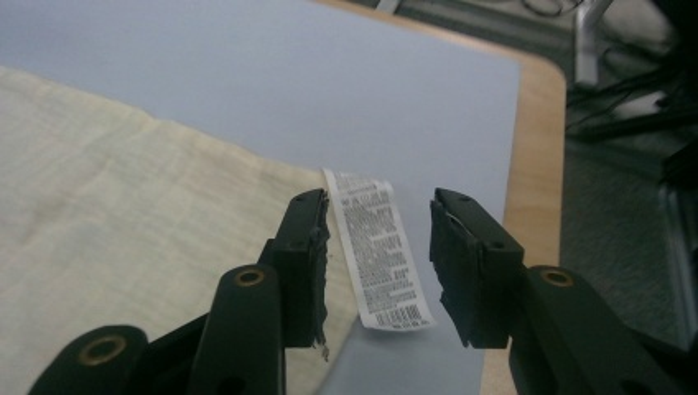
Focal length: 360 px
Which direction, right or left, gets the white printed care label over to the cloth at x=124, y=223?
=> Left
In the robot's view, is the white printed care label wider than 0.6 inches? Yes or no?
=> Yes
